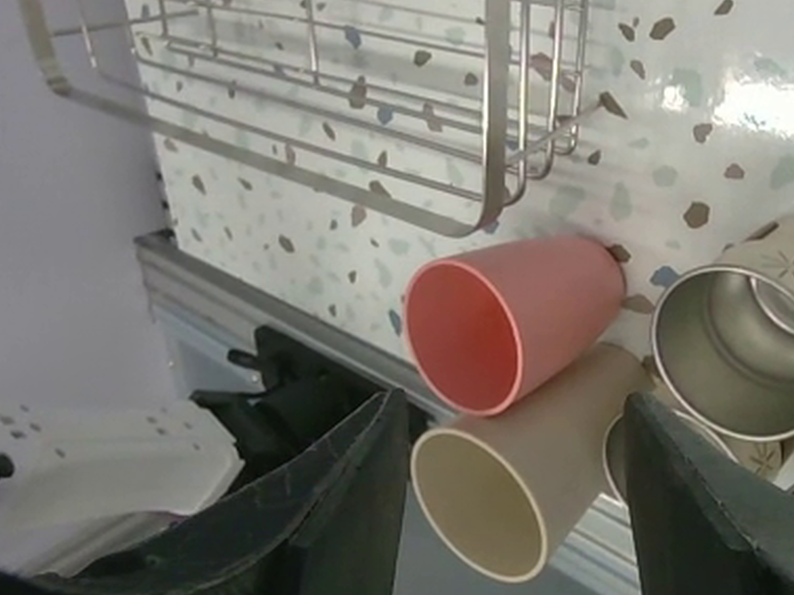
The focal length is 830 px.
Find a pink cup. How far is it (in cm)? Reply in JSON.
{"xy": [526, 332], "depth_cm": 37.3}
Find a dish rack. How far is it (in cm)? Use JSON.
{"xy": [334, 32], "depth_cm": 52.1}
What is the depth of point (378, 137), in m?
0.535
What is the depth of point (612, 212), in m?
0.442
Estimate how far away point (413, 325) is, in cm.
41.6
